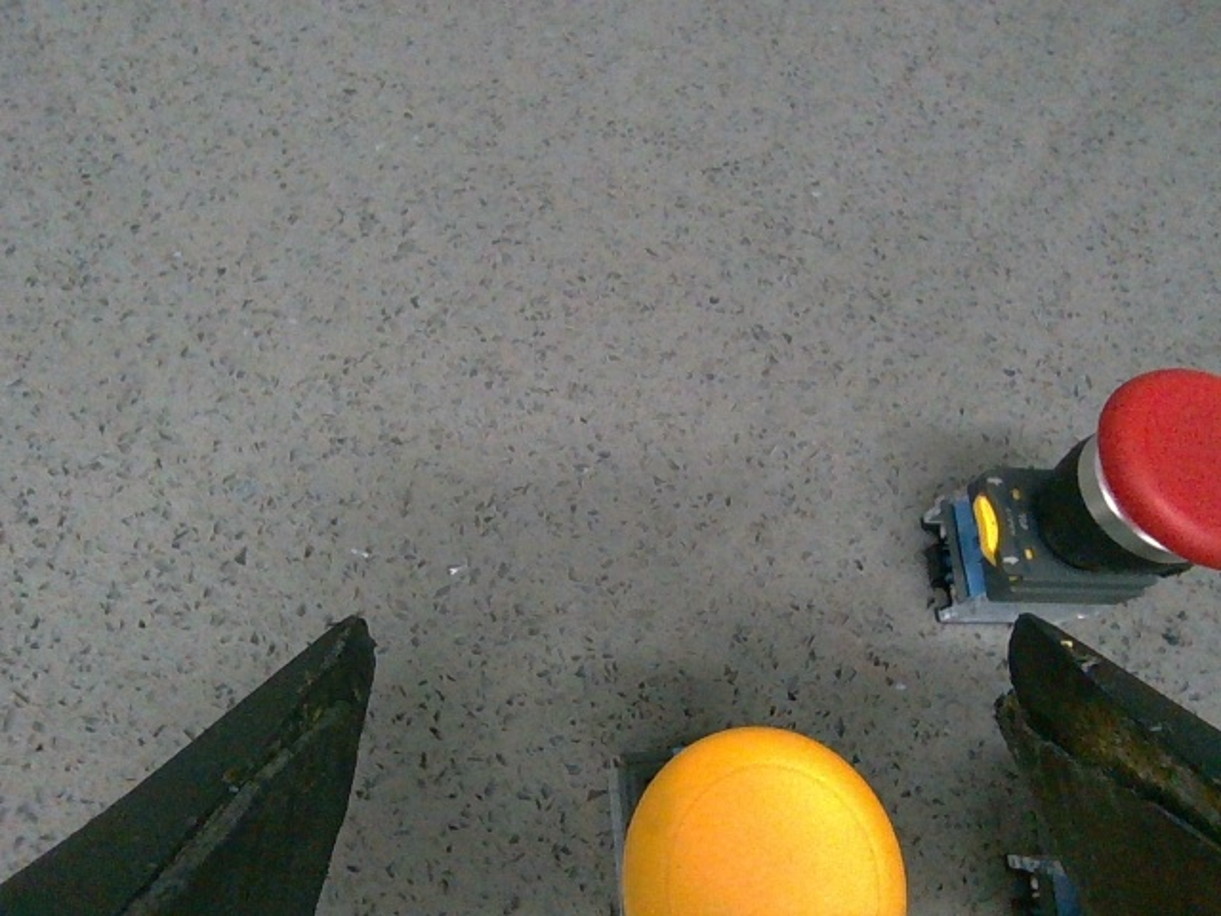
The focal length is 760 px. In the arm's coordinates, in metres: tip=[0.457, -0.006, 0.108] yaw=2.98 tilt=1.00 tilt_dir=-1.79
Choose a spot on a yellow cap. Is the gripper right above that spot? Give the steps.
Yellow cap: pixel (764, 831)
Spot straight below the gripper: (611, 726)
Error right in the picture ≈ 0.011 m
Error up in the picture ≈ -0.025 m
Picture right, in the arm's axes = (cos(yaw), sin(yaw)) = (cos(2.98), sin(2.98)) = (-0.987, 0.161)
Picture up, in the arm's axes = (-sin(yaw), cos(yaw)) = (-0.161, -0.987)
Move = error right × picture right + error up × picture up = 0.011 × (-0.987, 0.161) + (-0.025) × (-0.161, -0.987) = (-0.007, 0.026) m
New position = tip + move = (0.457, -0.006) + (-0.007, 0.026) = (0.450, 0.020) m
Length of the move = √((-0.007)² + 0.026²) = 0.027 m
Lined up (within 0.02 m)? 0.027 ≥ 0.02, so no
